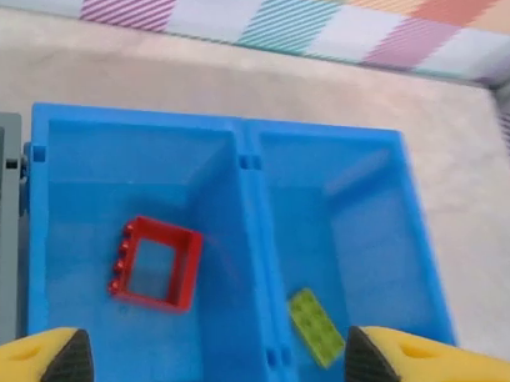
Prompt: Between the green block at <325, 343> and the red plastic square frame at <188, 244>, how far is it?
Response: ~154 millimeters

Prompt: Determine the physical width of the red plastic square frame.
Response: ~64 millimeters

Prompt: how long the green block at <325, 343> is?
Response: ~66 millimeters

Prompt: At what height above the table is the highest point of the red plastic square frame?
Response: ~33 millimeters

